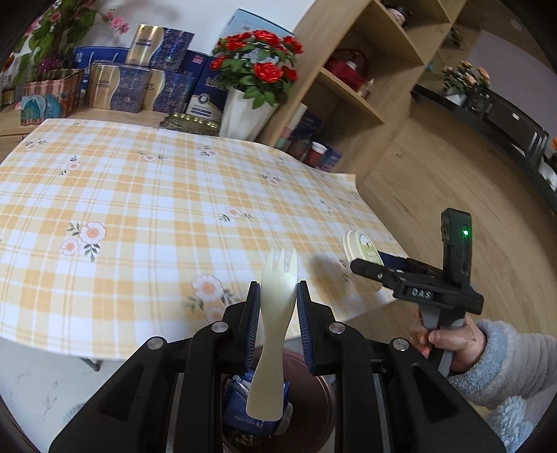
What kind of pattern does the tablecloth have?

Plaid with pink flowers

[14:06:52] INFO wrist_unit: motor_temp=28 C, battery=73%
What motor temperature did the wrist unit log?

28 C

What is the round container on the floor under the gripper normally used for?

Holding trash

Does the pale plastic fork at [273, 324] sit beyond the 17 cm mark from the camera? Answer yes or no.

No

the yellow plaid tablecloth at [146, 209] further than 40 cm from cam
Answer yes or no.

No

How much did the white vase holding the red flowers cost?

I can't tell the vase's price from the photo.

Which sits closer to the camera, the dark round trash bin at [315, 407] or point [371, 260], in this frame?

Point [371, 260]

